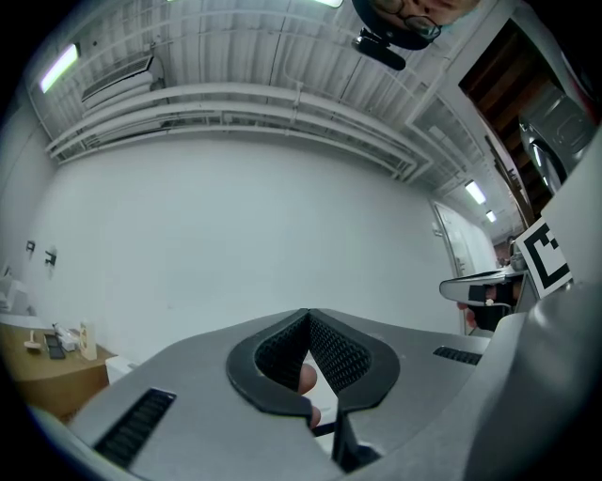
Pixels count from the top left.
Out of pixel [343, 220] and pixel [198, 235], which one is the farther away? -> pixel [343, 220]
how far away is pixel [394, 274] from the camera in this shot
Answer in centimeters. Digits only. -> 101.0
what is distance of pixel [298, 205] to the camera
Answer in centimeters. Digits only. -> 101.8
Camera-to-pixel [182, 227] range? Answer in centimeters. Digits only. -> 73.5
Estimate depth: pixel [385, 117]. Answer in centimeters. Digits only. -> 116.7
